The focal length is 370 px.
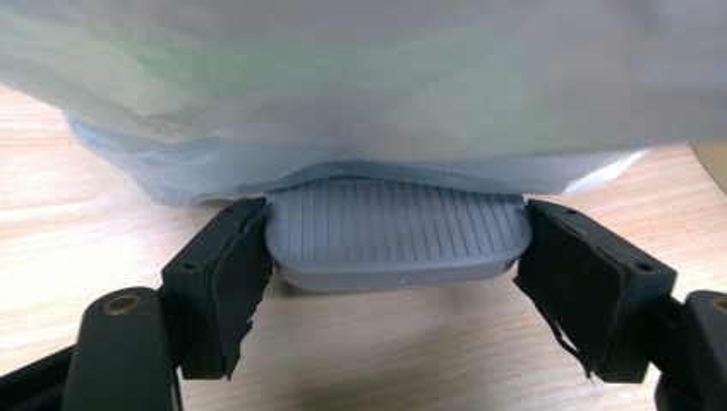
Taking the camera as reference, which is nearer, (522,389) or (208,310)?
(208,310)

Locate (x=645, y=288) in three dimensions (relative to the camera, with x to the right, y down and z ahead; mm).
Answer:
(52, 15, 69)

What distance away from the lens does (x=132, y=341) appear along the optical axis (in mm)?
55

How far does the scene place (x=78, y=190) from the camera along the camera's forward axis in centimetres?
14.7

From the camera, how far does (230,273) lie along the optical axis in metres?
0.08

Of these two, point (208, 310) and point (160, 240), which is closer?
point (208, 310)

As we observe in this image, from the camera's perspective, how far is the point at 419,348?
0.13m

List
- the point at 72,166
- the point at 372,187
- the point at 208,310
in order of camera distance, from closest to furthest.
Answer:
the point at 208,310
the point at 372,187
the point at 72,166

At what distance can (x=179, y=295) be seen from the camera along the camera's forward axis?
69mm

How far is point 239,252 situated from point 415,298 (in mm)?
76

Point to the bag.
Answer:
(360,95)

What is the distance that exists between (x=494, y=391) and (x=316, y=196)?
87 millimetres

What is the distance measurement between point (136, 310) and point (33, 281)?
102mm

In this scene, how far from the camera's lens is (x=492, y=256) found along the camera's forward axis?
0.09 metres

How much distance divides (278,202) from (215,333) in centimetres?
4.0

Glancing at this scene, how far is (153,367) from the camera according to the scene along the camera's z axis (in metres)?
0.05

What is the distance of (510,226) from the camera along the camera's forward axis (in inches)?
3.88

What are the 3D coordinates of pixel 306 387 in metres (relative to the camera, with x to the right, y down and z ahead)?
(-0.019, 0.059, 0.119)
